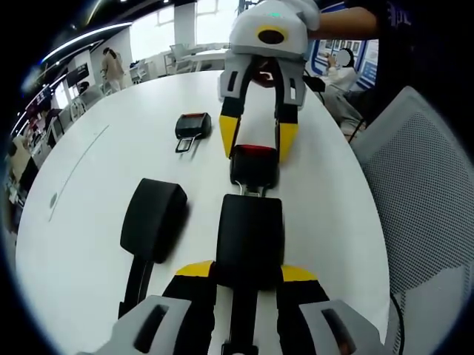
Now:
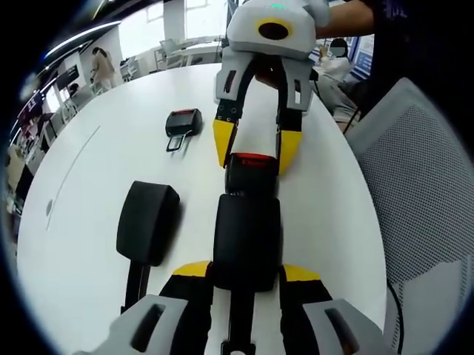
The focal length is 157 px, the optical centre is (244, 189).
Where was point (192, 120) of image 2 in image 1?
[202, 123]
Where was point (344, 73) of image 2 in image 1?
[350, 83]
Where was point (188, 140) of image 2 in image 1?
[197, 142]
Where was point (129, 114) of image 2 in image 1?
[138, 115]
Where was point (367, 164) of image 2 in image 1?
[371, 172]
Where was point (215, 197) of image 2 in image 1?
[220, 197]
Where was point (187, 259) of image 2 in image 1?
[190, 260]
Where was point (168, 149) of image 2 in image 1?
[177, 150]
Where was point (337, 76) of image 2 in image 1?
[343, 86]
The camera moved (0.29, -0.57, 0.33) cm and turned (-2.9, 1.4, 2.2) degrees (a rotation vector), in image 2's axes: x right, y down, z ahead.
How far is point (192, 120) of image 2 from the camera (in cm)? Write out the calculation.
In image 1: (202, 123)
Lens distortion: too large to triangulate
Depth by eye ≈ 19.3 cm
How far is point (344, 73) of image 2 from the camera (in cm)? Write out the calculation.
In image 1: (350, 83)
Lens distortion: too large to triangulate
Depth by eye ≈ 93.2 cm
